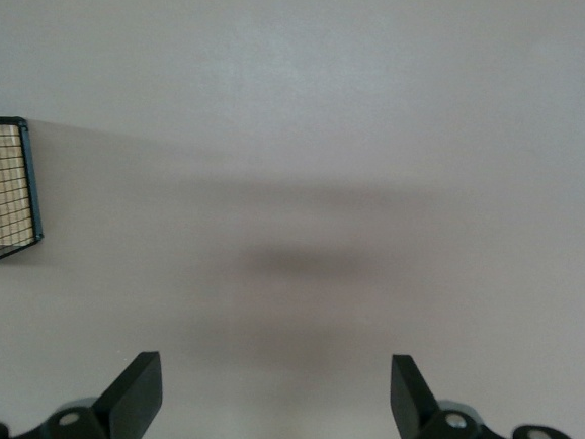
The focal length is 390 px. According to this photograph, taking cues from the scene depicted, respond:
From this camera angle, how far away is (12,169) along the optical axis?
482 mm

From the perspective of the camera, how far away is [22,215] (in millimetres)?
499

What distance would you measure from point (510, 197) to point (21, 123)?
2.017 ft

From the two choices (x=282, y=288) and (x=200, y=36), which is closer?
(x=200, y=36)

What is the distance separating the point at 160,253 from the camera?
0.525m

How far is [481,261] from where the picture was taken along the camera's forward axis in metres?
0.513

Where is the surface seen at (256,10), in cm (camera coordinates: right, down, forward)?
(-4.1, -24.0, 45.0)

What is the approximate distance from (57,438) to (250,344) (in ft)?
1.540

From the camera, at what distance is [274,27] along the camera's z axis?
45.4 cm

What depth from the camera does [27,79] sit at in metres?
0.477

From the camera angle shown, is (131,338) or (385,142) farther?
(131,338)

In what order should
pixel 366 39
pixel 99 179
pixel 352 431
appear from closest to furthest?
pixel 366 39 < pixel 99 179 < pixel 352 431

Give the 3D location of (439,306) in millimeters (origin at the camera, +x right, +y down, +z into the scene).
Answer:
(203, 121, 531)

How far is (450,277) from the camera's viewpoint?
20.47 inches

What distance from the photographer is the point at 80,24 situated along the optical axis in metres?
0.461

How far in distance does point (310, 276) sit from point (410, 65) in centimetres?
29.2

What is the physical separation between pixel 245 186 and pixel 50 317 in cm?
33.6

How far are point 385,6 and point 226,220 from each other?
1.044 feet

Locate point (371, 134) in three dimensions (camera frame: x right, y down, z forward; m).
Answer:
(0.098, -0.105, 0.478)

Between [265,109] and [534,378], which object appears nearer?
[265,109]

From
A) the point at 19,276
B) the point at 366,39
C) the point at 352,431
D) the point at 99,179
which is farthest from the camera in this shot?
the point at 352,431

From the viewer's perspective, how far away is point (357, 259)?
0.518 m

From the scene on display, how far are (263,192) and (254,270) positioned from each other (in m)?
0.107
